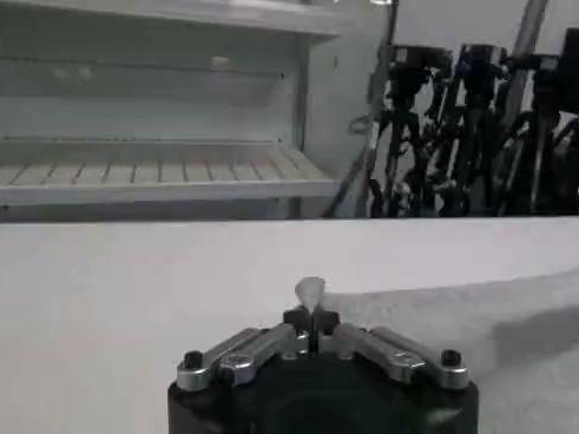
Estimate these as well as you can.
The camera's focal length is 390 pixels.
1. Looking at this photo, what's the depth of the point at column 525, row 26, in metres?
Around 1.673 metres
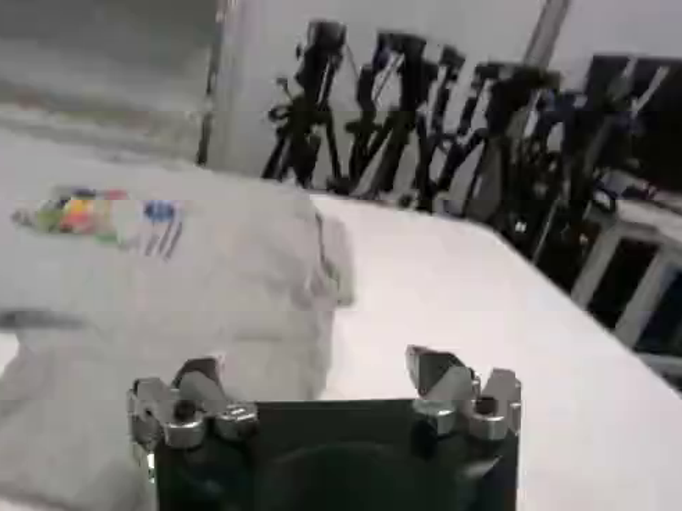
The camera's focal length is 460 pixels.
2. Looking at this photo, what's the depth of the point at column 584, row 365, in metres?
Around 0.415 metres
